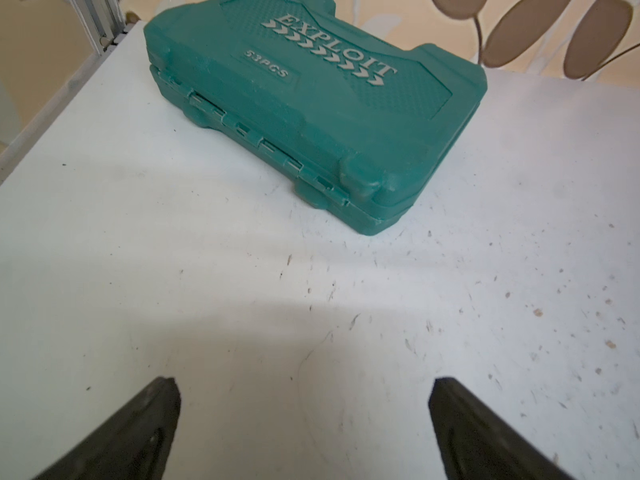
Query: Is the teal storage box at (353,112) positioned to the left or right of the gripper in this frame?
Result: Hmm, right.
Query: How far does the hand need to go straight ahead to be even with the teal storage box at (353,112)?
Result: Looks like 0.130 m.
